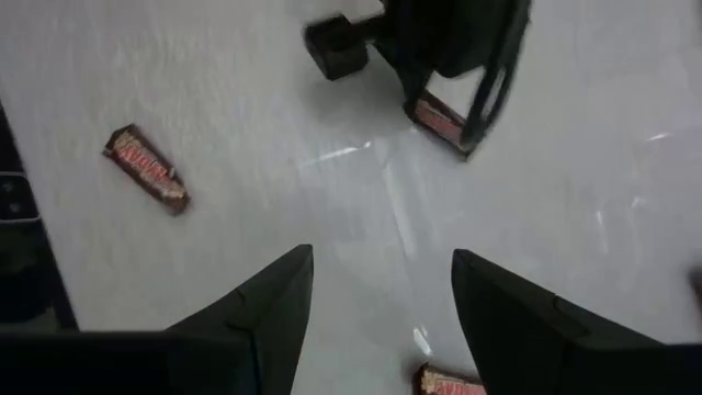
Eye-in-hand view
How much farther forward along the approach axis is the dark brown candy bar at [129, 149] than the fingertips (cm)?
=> Approx. 20.3 centimeters.
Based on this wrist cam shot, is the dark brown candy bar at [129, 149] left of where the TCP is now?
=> Yes.
